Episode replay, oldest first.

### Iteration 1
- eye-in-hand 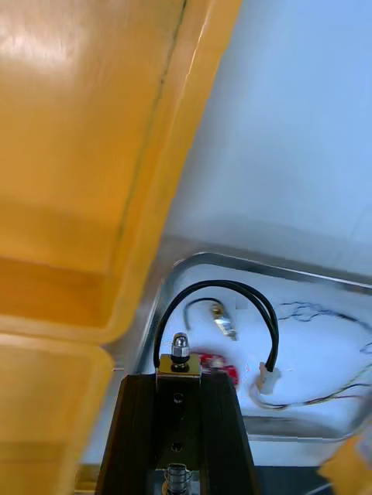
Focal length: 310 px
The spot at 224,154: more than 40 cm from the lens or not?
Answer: no

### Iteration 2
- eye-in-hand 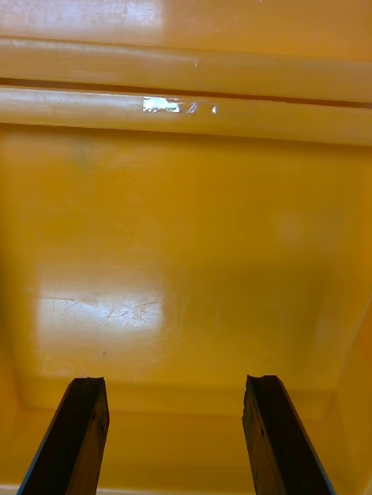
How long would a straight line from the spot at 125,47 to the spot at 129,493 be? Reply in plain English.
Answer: Roughly 31.5 cm.
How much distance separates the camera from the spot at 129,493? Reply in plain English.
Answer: Its depth is about 25.6 cm.
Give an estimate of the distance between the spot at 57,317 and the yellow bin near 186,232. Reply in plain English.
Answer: roughly 13.1 cm
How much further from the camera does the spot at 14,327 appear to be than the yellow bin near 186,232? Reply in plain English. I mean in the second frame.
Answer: Looks like 3.5 cm.
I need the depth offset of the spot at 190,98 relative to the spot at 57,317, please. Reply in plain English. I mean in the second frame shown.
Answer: Roughly -12.6 cm.
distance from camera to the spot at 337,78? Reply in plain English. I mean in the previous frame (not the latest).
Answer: The camera is 23.8 cm from the spot at 337,78.
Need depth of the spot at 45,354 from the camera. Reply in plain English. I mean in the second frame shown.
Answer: Close to 27.2 cm.
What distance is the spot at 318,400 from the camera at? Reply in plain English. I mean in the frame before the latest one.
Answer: It's about 41.8 cm away.
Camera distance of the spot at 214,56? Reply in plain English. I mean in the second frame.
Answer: It's 12.2 cm away.
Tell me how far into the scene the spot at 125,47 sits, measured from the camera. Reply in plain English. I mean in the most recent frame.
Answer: I'd say 12.0 cm.
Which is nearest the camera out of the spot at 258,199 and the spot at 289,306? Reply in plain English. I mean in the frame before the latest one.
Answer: The spot at 258,199 is closer to the camera.
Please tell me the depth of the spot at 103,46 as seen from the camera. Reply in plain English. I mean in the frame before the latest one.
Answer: It's 20.3 cm away.
